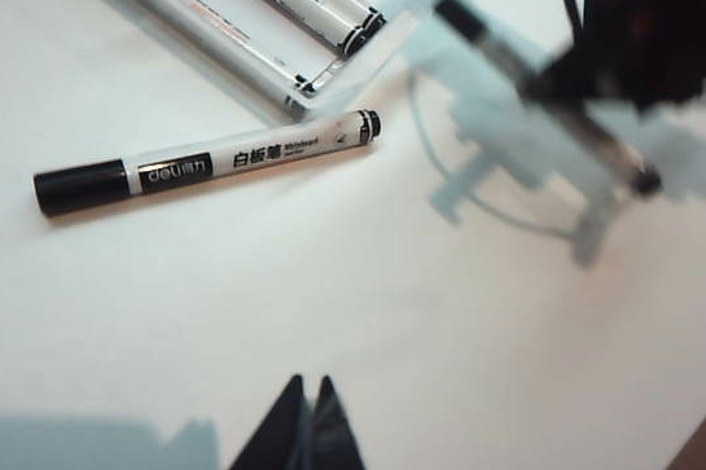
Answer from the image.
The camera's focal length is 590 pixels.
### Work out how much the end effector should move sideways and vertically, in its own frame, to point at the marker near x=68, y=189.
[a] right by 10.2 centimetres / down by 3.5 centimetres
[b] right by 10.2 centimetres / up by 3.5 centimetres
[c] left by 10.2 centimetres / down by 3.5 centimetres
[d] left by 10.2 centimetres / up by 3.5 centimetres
[c]

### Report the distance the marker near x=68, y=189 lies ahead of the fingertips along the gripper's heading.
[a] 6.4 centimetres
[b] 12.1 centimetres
[b]

